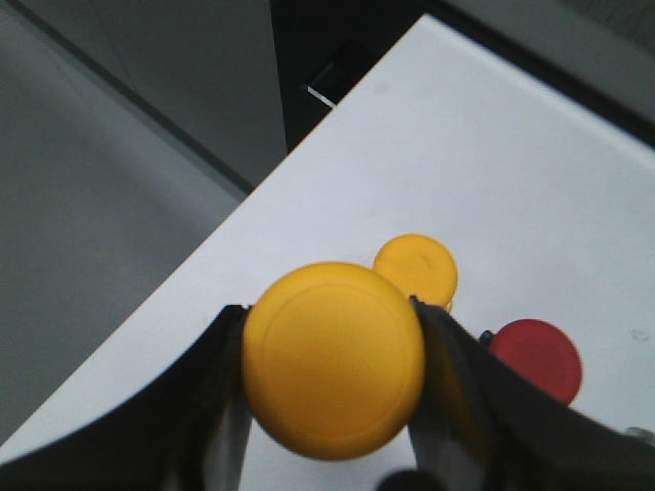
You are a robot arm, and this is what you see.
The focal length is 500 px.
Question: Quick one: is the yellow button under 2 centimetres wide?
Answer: No.

